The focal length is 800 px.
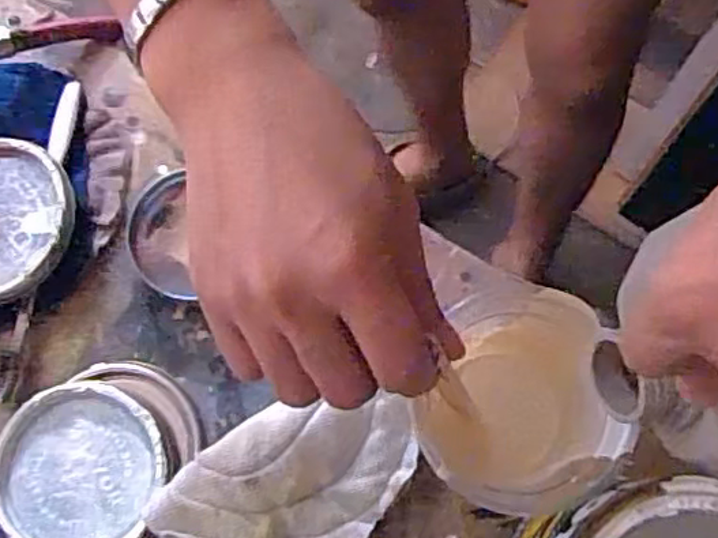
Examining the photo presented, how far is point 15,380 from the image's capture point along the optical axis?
0.43m

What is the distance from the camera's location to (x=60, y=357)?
0.44 meters

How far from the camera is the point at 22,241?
1.433ft

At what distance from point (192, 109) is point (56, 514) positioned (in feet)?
0.79

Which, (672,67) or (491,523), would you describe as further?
(672,67)

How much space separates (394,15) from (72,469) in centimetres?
50.1

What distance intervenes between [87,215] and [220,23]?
212mm

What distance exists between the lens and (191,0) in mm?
282

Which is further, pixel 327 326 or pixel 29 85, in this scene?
pixel 29 85

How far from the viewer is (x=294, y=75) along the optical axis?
27.9 centimetres

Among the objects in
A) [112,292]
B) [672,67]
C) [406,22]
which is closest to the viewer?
[112,292]

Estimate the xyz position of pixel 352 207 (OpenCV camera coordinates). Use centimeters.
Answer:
(-0.2, -1.9, 25.8)

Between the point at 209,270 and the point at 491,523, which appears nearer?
the point at 209,270

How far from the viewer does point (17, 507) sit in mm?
408

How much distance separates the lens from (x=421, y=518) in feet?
1.35

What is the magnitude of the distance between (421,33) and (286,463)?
1.572ft

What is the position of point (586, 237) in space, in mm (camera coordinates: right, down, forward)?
(323, -44, 1146)

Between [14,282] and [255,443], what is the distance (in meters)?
0.16

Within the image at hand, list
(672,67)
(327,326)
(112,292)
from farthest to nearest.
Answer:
(672,67) > (112,292) > (327,326)

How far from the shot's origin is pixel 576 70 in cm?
74.1

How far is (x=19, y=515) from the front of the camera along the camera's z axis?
40.7cm

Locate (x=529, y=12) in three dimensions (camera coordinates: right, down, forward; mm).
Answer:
(153, -230, 736)

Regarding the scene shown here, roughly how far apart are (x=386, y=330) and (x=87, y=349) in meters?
0.24
